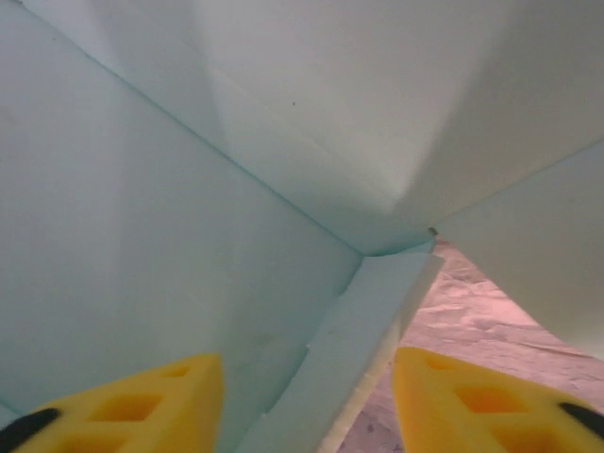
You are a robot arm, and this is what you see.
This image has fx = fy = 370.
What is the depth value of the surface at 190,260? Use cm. about 12.2 cm
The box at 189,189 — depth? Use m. about 0.127 m
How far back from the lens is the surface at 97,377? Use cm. about 11.0 cm
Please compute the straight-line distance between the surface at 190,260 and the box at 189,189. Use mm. about 24 mm
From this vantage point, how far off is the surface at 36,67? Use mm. about 124 mm
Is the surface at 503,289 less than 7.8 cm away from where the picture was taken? no
